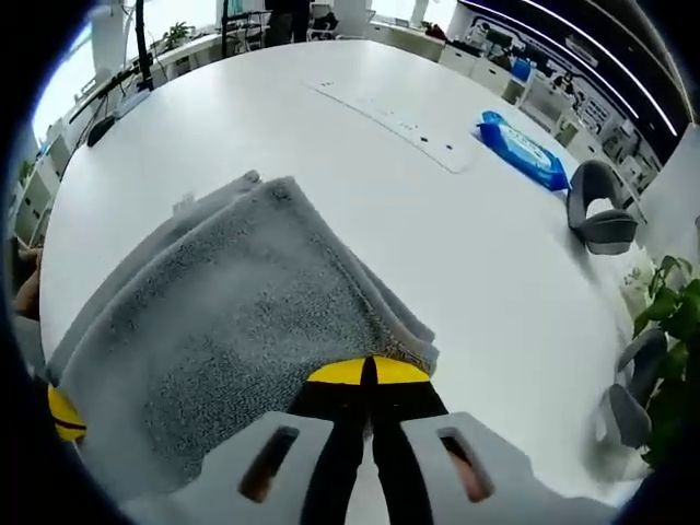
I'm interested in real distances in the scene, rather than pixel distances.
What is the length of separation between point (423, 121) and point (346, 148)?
143 mm

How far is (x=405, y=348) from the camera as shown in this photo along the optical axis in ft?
0.373

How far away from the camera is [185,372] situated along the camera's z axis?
0.289 ft

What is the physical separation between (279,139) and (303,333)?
19.5 cm

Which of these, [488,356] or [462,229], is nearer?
[488,356]

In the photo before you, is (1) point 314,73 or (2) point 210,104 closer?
(2) point 210,104

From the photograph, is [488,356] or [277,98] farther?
[277,98]

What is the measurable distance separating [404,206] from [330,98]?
216 mm

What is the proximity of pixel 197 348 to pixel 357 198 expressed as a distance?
15.6cm

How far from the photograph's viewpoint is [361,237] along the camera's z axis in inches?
6.42

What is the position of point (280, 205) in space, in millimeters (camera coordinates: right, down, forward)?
(-55, -33, 147)

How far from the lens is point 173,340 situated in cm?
9.5

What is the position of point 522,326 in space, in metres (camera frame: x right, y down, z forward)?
(0.129, 0.058, 0.148)

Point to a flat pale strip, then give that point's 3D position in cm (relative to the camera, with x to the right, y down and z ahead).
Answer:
(394, 123), at (4.0, -16.7, 25.8)

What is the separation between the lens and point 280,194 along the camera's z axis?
15.0 centimetres

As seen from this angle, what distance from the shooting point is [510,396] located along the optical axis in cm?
11.9

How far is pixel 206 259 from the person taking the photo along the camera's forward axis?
0.398 feet

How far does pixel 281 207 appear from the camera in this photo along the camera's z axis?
14.6 cm
